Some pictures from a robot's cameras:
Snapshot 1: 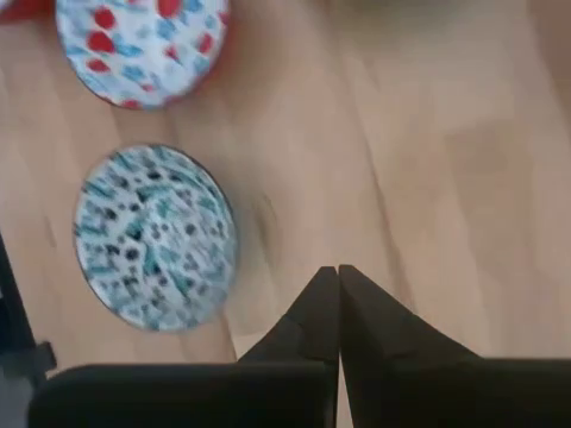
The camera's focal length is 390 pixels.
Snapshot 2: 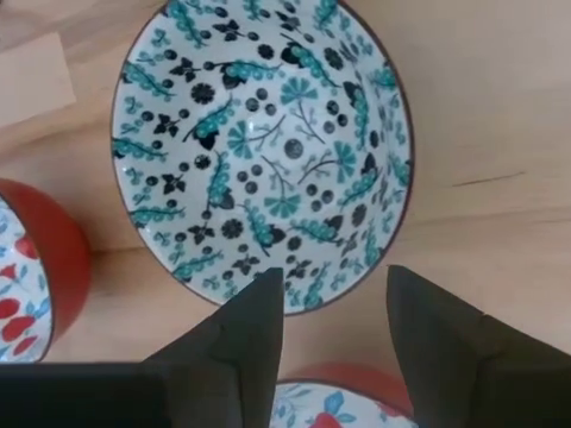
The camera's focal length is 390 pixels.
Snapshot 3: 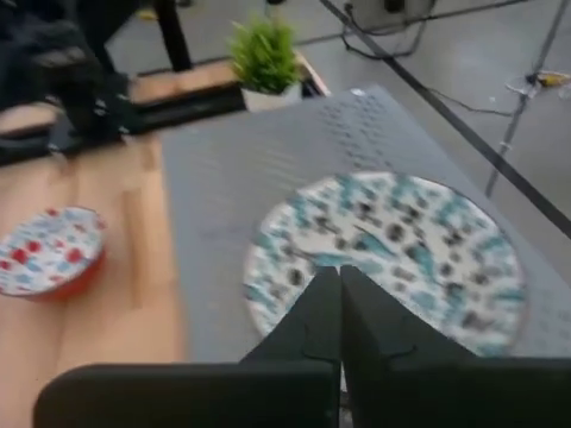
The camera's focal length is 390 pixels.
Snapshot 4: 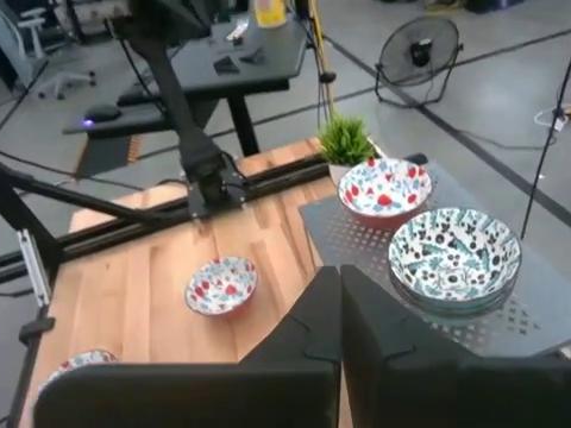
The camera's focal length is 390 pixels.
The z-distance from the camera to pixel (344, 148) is 74.8 centimetres.
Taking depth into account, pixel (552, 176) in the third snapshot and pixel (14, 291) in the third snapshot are 193.1 centimetres apart.
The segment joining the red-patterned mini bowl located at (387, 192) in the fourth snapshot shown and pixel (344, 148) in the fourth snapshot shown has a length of 23.0 centimetres.
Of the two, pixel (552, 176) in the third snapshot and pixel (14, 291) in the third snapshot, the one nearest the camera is pixel (14, 291) in the third snapshot.
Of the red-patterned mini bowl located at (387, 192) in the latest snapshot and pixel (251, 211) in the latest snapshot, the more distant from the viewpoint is pixel (251, 211) in the latest snapshot.
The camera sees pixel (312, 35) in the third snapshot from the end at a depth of 14.2 centimetres.
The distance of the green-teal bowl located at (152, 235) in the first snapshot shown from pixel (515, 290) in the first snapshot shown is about 25.5 centimetres.
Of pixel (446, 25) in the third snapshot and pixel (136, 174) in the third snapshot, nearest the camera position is pixel (136, 174) in the third snapshot.
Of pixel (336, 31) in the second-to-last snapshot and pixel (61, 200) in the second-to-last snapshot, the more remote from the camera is pixel (336, 31) in the second-to-last snapshot.
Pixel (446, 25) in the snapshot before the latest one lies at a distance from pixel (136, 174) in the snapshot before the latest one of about 288.3 centimetres.
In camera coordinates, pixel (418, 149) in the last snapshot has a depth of 236.2 centimetres.
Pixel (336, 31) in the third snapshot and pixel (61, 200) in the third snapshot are 271.7 centimetres apart.
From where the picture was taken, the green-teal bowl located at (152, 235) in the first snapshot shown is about 29.0 centimetres away.
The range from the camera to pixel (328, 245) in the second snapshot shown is 16.3 centimetres.
